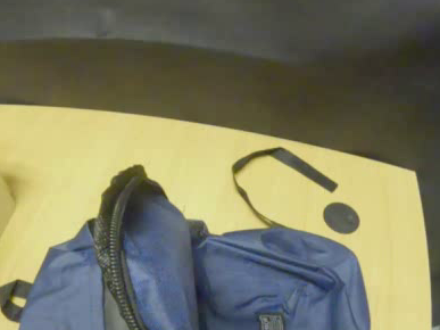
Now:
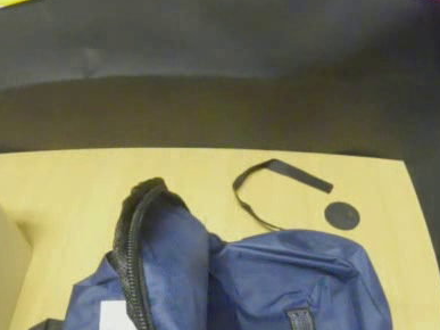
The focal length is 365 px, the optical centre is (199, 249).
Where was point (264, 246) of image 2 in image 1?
[245, 244]
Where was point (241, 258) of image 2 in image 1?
[219, 254]
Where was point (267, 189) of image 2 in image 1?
[268, 178]
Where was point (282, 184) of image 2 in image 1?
[285, 175]
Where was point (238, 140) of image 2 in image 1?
[246, 122]
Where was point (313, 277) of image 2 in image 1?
[293, 282]
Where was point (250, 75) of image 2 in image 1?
[271, 57]
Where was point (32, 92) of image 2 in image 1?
[44, 48]
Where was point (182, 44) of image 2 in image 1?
[205, 16]
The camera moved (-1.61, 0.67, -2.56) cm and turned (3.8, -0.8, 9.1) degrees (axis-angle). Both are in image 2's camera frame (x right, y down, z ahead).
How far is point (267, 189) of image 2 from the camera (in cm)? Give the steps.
In image 1: (268, 178)
Lens distortion: too large to triangulate
Depth ≈ 57.9 cm
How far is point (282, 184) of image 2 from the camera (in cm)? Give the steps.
In image 1: (285, 175)
Lens distortion: too large to triangulate
Depth ≈ 58.0 cm
